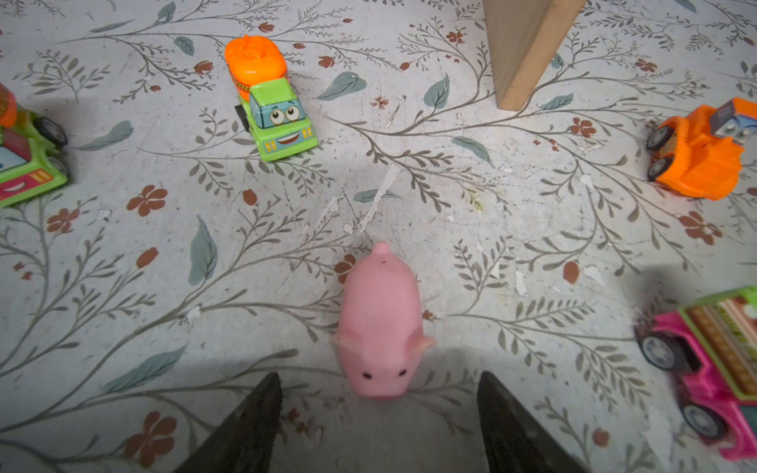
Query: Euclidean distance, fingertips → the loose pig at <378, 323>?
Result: 1.0 inches.
